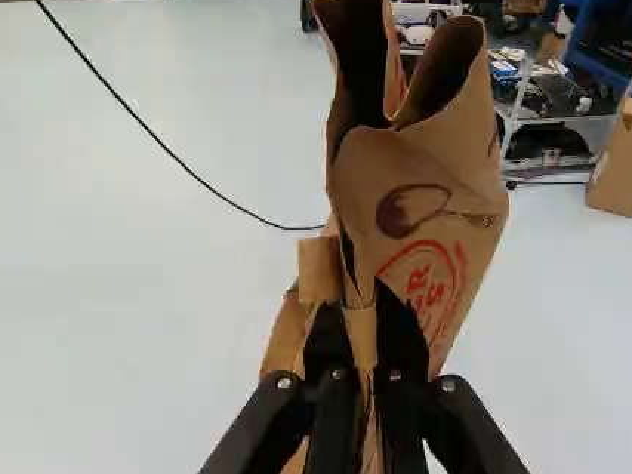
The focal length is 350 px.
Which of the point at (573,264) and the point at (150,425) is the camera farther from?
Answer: That's the point at (573,264).
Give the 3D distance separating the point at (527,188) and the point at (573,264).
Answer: Around 0.51 meters, point to point.
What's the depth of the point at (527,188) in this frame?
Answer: It's roughly 1.63 meters from the lens.
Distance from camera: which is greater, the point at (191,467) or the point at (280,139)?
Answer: My answer is the point at (280,139).
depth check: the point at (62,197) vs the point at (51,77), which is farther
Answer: The point at (51,77) is further.
